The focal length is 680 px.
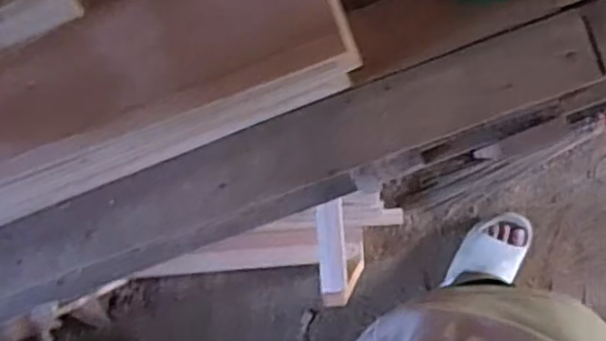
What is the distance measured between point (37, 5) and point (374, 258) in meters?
0.97

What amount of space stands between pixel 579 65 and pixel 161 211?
1.706ft

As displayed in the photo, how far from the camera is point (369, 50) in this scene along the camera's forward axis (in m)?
0.78

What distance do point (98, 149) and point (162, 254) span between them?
236mm

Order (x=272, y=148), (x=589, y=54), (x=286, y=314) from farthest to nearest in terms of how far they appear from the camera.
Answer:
1. (x=286, y=314)
2. (x=272, y=148)
3. (x=589, y=54)

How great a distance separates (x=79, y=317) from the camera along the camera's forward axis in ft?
4.82

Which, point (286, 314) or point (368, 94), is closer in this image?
point (368, 94)

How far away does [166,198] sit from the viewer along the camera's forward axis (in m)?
0.85

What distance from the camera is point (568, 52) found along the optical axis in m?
0.73

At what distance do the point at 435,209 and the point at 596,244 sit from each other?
34.0 cm

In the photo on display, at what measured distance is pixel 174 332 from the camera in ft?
4.85

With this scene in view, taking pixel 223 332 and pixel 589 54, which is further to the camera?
pixel 223 332

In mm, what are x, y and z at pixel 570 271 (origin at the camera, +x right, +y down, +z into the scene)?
(548, 209, 1330)

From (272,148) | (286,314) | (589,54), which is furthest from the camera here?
(286,314)

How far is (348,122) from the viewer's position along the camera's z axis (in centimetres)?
79.8

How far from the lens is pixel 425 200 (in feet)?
4.55

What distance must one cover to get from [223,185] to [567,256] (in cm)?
82.0

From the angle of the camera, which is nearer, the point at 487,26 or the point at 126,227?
the point at 487,26

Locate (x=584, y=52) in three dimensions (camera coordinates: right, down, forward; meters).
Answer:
(0.320, -0.135, 0.729)

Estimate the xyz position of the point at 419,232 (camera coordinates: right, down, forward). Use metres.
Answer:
(0.241, 0.128, 1.391)

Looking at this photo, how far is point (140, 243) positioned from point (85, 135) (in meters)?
0.27

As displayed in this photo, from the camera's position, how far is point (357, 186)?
2.710 feet

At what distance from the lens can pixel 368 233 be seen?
138.8cm
